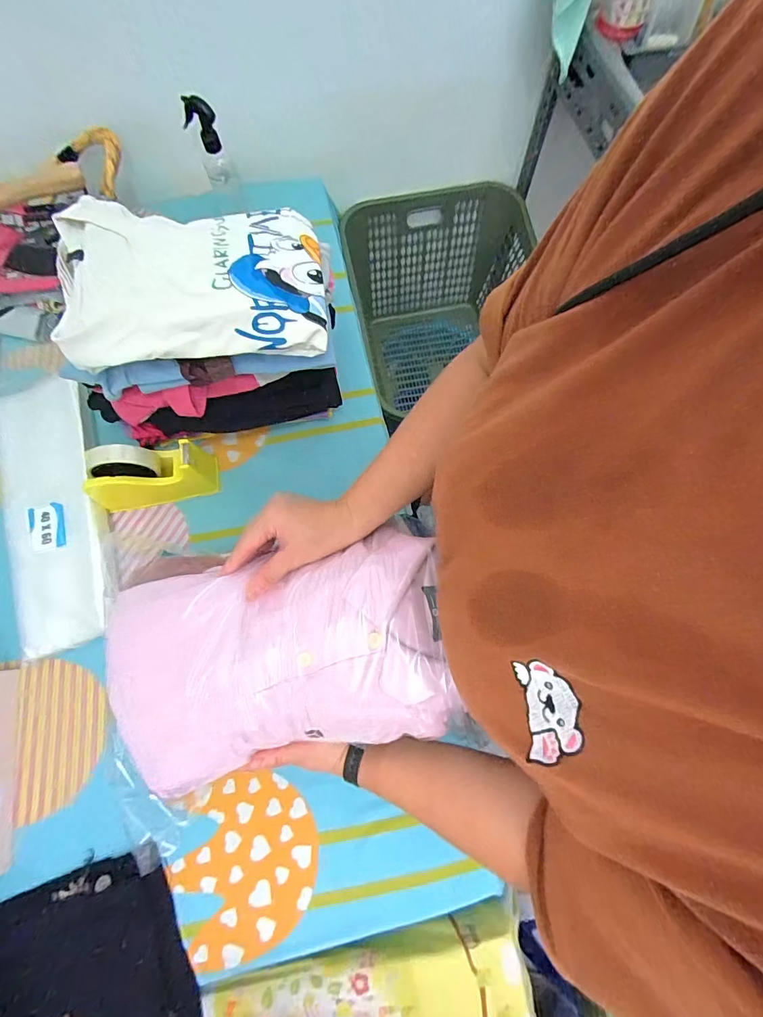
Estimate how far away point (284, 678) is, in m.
0.35
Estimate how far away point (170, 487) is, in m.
0.53
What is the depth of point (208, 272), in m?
0.46
